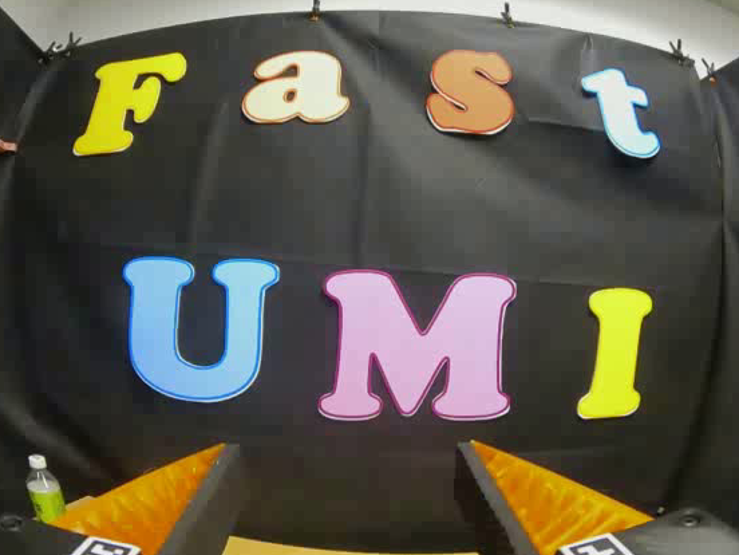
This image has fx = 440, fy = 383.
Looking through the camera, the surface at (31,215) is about 80.3 centimeters away.
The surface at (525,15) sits 80.3 centimeters from the camera.
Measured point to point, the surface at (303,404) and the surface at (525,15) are 107.4 centimeters apart.
